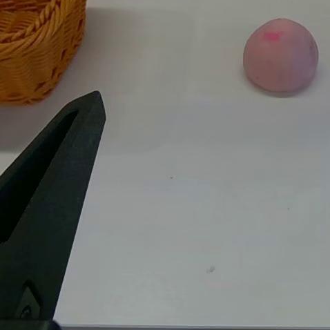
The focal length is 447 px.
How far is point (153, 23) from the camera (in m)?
0.459
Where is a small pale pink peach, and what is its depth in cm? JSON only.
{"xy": [280, 56], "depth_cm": 35.7}
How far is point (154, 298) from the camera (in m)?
0.257
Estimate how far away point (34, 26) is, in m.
0.322
